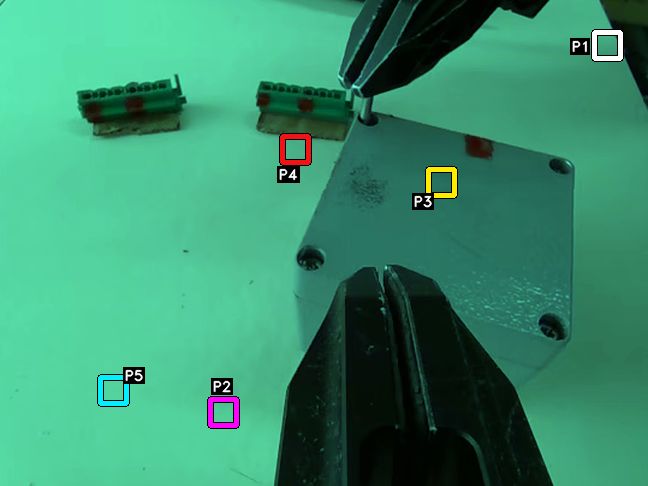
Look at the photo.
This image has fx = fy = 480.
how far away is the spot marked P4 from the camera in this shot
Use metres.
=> 0.233
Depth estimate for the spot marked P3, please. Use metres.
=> 0.148
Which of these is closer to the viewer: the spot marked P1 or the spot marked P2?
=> spot marked P2
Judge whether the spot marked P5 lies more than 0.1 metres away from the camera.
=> yes
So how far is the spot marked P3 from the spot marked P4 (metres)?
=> 0.103
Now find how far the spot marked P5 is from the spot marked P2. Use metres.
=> 0.038
